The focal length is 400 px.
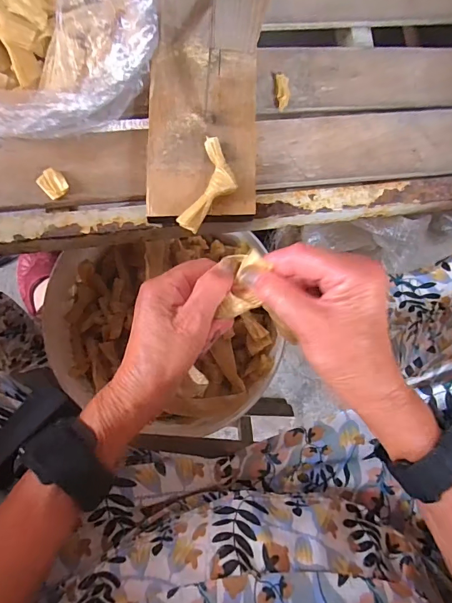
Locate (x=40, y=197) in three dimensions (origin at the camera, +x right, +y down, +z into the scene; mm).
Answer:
(-147, -82, 315)

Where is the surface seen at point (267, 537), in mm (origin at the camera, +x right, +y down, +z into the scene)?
(25, 141, 237)

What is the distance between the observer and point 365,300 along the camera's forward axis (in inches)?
9.08

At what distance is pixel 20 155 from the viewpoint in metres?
0.323

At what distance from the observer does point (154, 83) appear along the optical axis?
1.047 ft

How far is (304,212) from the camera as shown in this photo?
338 millimetres

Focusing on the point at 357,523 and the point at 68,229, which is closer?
the point at 357,523

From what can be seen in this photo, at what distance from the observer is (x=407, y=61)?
371 millimetres

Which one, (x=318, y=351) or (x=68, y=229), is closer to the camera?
(x=318, y=351)

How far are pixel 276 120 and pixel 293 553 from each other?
0.323 m

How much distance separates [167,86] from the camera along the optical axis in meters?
0.318

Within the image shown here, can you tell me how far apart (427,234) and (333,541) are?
0.962 feet

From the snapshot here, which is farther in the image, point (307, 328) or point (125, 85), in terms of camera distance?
point (125, 85)

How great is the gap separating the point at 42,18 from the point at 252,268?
0.813 feet

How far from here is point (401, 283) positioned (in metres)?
0.425

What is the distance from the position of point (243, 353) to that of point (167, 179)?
0.781 ft

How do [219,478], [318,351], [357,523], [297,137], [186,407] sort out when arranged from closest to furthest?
[318,351] → [357,523] → [219,478] → [297,137] → [186,407]

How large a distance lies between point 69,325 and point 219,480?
26.8 centimetres

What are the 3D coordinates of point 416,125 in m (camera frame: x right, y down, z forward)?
(0.171, -0.158, 0.357)

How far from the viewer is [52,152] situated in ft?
1.068

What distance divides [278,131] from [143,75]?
0.120 metres

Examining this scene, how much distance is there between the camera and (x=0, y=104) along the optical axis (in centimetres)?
28.9

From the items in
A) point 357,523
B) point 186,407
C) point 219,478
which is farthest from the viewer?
point 186,407
